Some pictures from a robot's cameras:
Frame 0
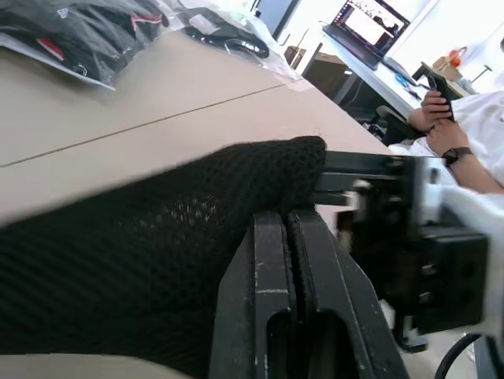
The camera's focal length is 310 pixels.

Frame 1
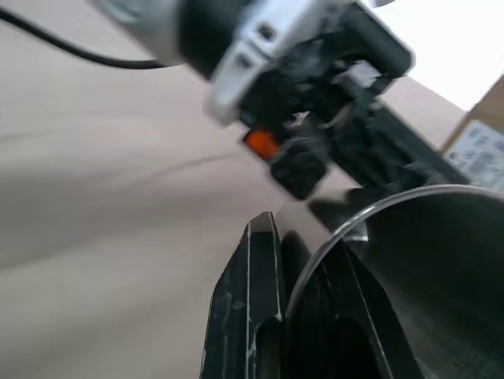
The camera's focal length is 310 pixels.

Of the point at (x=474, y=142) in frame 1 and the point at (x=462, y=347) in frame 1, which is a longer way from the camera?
The point at (x=474, y=142) in frame 1 is farther.
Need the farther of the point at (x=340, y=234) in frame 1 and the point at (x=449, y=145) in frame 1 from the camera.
It would be the point at (x=449, y=145) in frame 1.
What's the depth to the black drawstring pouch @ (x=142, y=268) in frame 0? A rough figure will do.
10 cm from the camera.
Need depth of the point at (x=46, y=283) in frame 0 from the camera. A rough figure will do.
Depth: 10 cm.
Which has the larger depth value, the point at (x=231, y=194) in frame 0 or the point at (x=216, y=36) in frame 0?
I think the point at (x=216, y=36) in frame 0.
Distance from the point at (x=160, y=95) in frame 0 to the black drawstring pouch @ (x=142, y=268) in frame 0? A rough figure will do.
Approximately 27 cm.
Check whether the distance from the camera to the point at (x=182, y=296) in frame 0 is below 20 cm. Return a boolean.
True
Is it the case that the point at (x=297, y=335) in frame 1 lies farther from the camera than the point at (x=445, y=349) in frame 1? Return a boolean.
False
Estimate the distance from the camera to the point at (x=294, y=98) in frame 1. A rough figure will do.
Looks like 12 cm.
